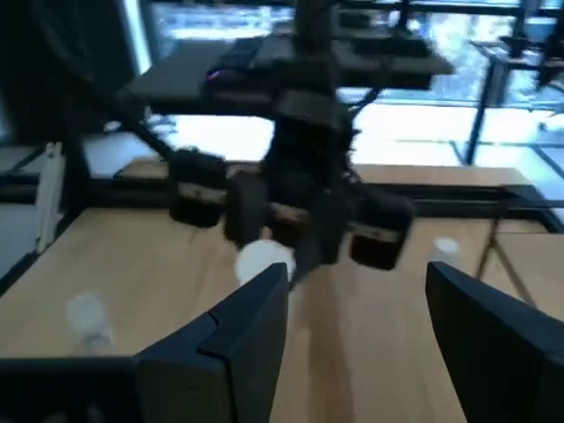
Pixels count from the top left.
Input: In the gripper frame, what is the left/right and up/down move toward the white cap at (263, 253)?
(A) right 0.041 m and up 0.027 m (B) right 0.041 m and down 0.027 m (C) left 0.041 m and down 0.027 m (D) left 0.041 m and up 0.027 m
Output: C
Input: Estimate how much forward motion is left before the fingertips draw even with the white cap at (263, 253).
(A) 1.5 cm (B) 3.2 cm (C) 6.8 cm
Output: C
